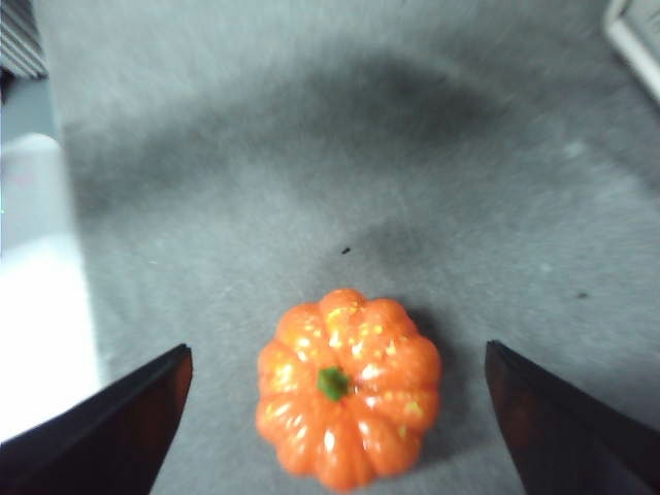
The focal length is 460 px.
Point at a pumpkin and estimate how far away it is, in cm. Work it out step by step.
Location: (349, 386)
Edge pixels: (259, 385), (438, 393)
Size in pixels = sqrt((438 - 259)**2 + (393 - 385)**2) = 179 px
True size ~ 7.5 cm
Depth = focal length * true size / size in pixels = 460 * 7.5 / 179 = 19.3 cm
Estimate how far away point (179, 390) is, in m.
0.115
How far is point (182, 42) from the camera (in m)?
0.331
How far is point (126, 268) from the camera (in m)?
0.280
